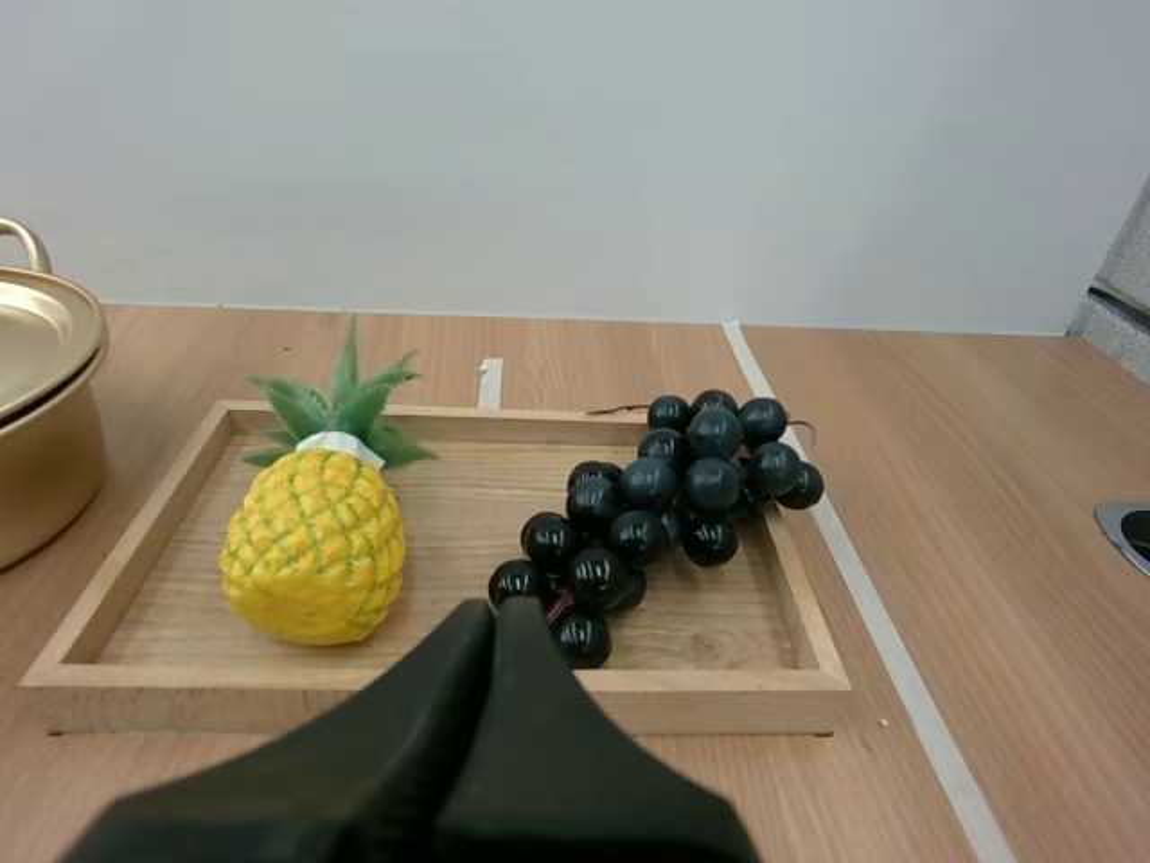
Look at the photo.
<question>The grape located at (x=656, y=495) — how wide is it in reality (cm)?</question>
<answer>2.0 cm</answer>
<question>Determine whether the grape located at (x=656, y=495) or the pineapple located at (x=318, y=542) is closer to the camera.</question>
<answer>The pineapple</answer>
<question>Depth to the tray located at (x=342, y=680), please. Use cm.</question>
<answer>21.9 cm</answer>
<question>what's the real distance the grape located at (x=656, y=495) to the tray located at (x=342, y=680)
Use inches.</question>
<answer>4.8 in</answer>
